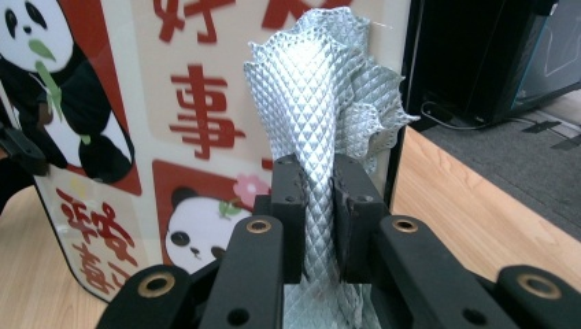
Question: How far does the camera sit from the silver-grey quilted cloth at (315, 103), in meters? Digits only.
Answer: 0.091

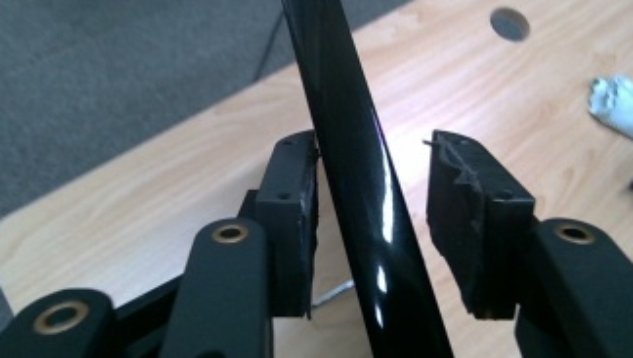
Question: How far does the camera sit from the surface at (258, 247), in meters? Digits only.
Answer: 0.070

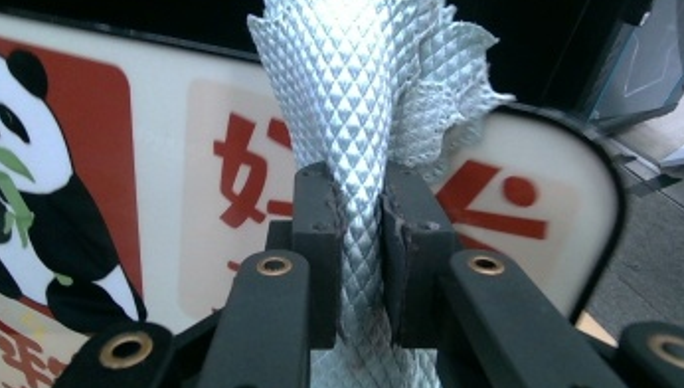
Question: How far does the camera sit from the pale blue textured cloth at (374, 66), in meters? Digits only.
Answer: 0.089

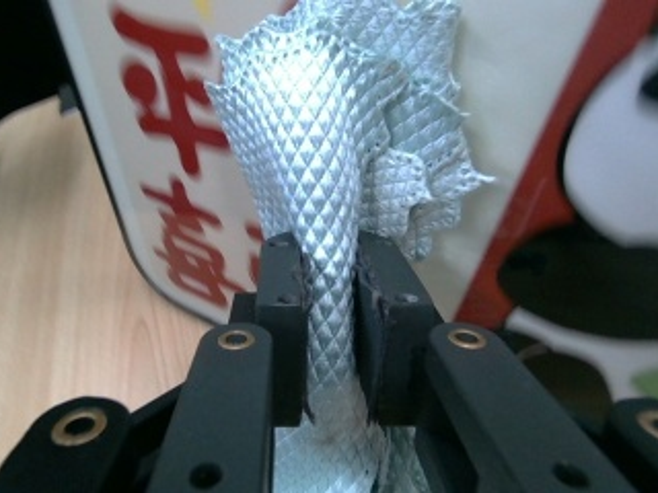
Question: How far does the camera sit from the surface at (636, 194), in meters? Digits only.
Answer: 0.084

